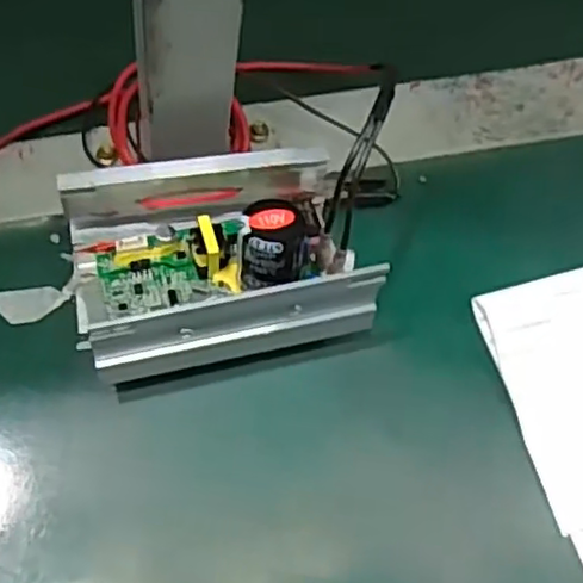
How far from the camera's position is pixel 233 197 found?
0.387 metres

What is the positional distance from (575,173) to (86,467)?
305 mm

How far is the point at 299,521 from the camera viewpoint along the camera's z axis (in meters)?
0.359

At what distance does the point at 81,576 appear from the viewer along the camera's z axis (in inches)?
13.16

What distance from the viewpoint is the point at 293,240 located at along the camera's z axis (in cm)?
33.9

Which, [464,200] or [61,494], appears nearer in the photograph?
[61,494]

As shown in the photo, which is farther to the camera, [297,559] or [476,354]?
[476,354]

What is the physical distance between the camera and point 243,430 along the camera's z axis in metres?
0.365

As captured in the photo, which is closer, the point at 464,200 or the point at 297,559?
the point at 297,559

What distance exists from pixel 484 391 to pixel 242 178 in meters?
0.158

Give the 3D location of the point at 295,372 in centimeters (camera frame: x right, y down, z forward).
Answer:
(0.0, 4.0, 38.2)

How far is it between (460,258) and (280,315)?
0.118 meters

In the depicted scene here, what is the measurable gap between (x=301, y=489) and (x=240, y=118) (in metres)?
0.197

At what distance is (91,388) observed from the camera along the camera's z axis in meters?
0.367

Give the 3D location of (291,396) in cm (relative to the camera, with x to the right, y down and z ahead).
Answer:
(-0.2, 5.1, 37.6)

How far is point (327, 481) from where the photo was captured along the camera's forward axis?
14.44 inches

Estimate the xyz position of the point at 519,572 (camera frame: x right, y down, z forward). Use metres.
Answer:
(0.099, 0.126, 0.359)

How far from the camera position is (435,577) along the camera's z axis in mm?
357

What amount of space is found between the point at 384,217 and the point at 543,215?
0.083 meters

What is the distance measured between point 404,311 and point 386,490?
3.57 inches

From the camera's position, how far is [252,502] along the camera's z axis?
1.169 feet
